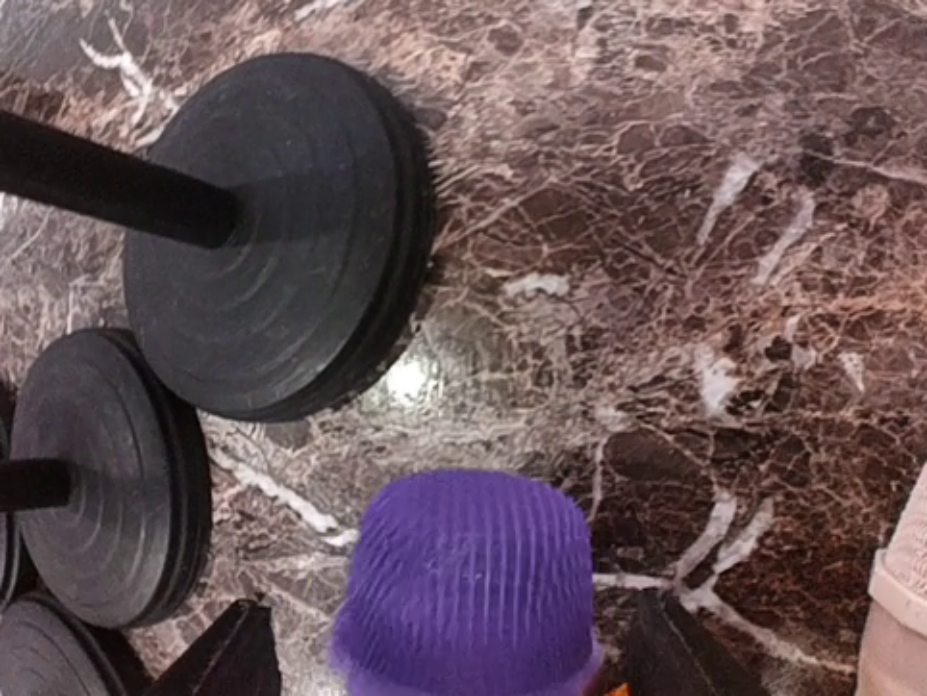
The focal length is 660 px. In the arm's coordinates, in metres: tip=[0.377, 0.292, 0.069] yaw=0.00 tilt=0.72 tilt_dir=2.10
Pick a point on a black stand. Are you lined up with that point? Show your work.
Black stand: pixel (279, 212)
Spot straight below the gripper: (552, 559)
Error right in the picture ≈ -0.065 m
Error up in the picture ≈ 0.085 m
Picture right, in the arm's axes = (cos(yaw), sin(yaw)) = (cos(0.00), sin(0.00)) = (1.000, 0.000)
Picture up, in the arm's axes = (-sin(yaw), cos(yaw)) = (0.000, 1.000)
Move = error right · picture right + error up · picture up = -0.065 · (1.000, 0.000) + 0.085 · (0.000, 1.000) = (-0.065, 0.085) m
Goal = tip + move = (0.377, 0.292) + (-0.065, 0.085) = (0.312, 0.377) m
Distance to move = √((-0.065)² + 0.085²) = 0.107 m
Lined up (within 0.02 m)? 0.107 ≥ 0.02, so no
